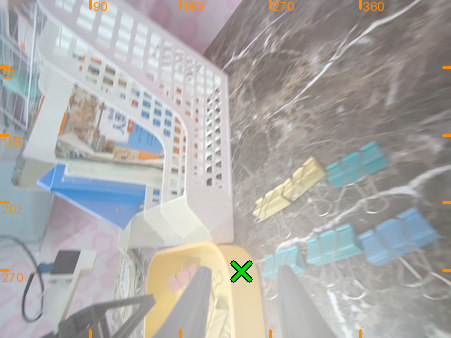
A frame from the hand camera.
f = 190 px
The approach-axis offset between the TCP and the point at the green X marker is 94 mm.
